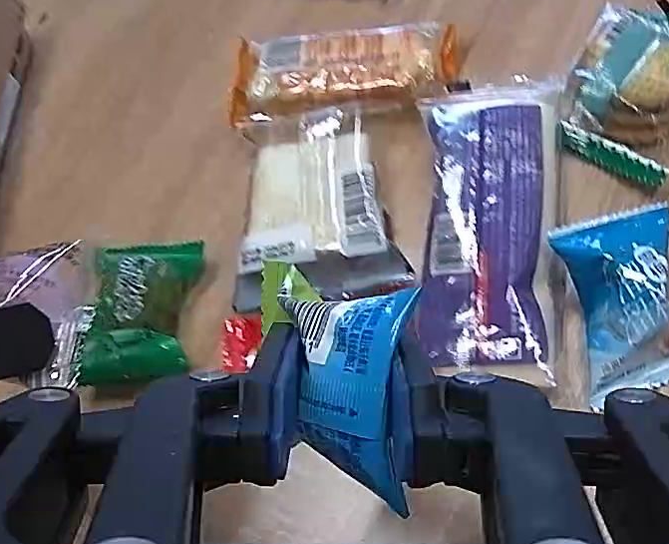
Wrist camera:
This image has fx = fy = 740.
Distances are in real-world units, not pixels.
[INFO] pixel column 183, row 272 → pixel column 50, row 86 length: 18.2 centimetres
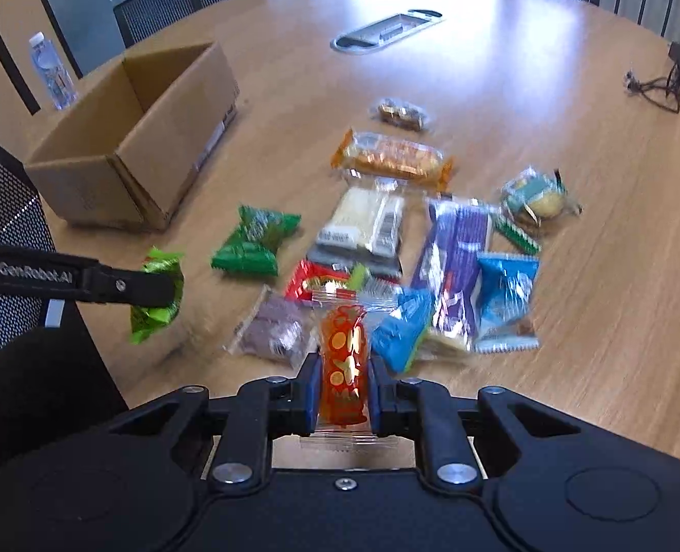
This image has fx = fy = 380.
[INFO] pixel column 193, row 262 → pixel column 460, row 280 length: 21.6 centimetres
